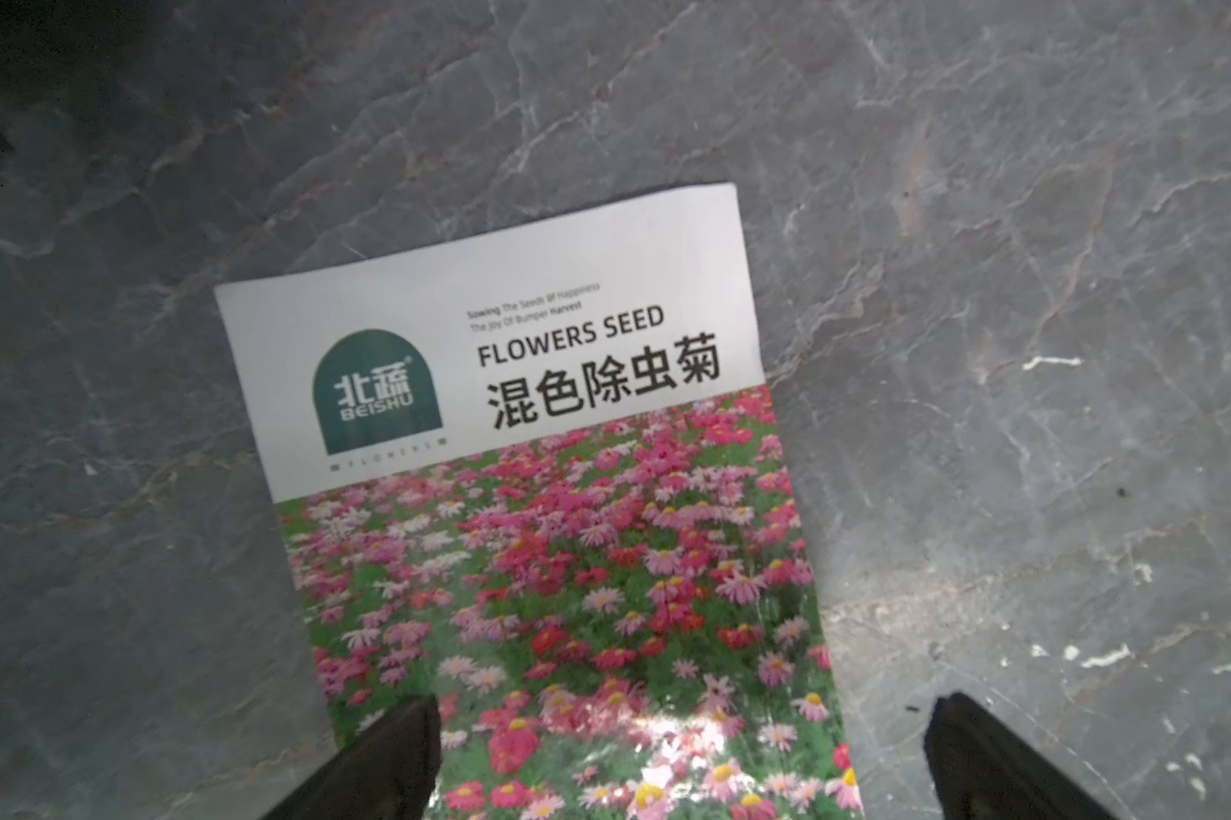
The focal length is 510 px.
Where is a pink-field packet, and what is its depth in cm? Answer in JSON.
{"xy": [554, 514], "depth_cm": 11.7}
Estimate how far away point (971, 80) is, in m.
0.12
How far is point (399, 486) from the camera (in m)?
0.11
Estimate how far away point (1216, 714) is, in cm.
13.7
